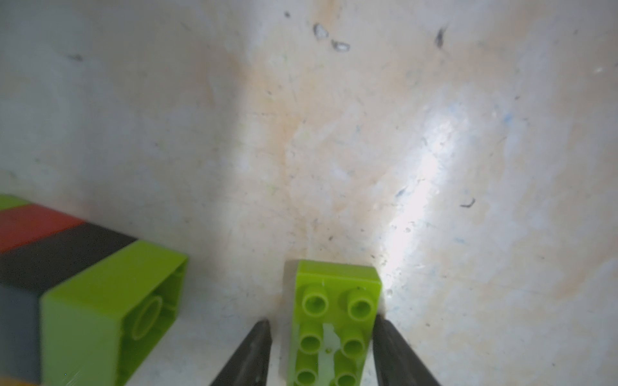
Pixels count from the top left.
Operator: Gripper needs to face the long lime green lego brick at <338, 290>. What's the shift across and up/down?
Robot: 0.7 cm to the right; 2.8 cm up
